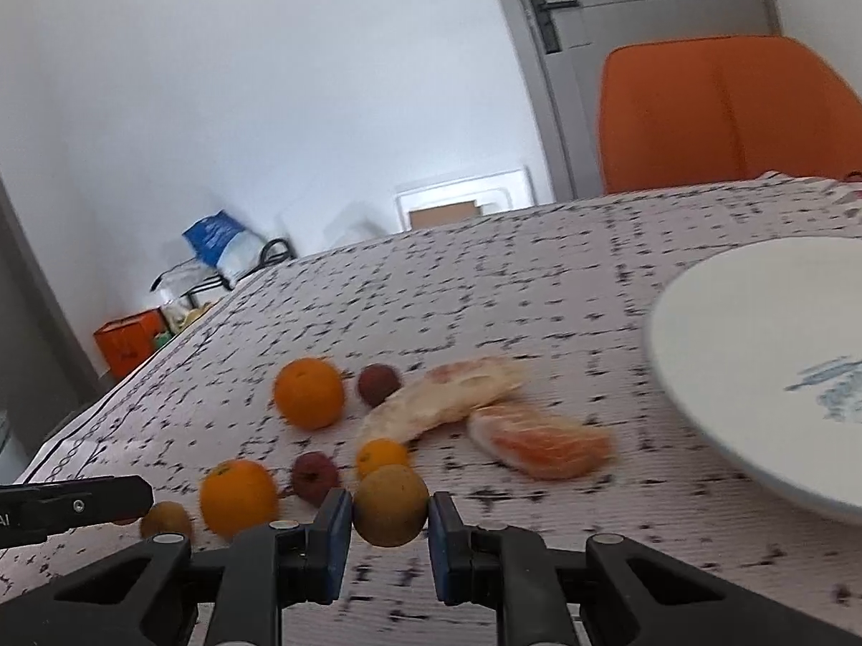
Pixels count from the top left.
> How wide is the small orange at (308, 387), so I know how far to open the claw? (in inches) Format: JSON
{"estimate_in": 1.6}
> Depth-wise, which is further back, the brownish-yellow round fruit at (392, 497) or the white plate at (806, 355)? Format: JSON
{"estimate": "white plate"}
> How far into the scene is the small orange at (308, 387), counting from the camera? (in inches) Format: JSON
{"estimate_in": 11.3}
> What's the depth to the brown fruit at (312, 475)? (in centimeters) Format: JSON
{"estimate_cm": 23.6}
